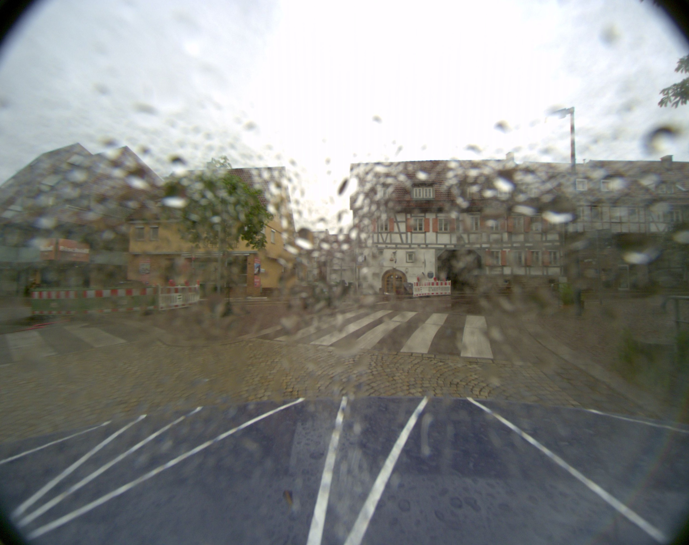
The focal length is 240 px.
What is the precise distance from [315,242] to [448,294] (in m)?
34.4

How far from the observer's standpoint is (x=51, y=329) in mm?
7569

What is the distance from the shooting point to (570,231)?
19.3m

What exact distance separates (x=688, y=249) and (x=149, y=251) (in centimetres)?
2724

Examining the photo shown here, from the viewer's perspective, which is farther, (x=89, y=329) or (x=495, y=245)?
(x=495, y=245)

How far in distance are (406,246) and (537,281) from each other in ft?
35.4

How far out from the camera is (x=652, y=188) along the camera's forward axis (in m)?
21.0

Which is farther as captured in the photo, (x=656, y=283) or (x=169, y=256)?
(x=656, y=283)

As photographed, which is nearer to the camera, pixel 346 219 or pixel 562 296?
pixel 562 296

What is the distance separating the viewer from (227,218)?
28.4 ft

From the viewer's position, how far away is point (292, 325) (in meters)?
7.53

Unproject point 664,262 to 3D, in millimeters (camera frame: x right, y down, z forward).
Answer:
(7082, -276, 5381)

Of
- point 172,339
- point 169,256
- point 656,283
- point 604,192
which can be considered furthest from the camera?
point 656,283

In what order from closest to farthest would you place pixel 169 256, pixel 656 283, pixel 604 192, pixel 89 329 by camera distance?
pixel 89 329 < pixel 169 256 < pixel 604 192 < pixel 656 283

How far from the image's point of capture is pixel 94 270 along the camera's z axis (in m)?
21.7

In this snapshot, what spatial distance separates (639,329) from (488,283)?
14351mm

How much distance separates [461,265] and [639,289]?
1366 cm

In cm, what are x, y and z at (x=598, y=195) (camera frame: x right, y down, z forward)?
(2085, -655, 1998)

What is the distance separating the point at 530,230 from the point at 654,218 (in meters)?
10.5

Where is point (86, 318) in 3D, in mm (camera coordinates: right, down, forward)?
(-10822, 1785, 10108)

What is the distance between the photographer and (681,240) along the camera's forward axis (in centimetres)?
511

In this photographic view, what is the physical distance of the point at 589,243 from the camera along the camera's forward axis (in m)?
9.46

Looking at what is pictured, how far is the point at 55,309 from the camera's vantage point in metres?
8.47
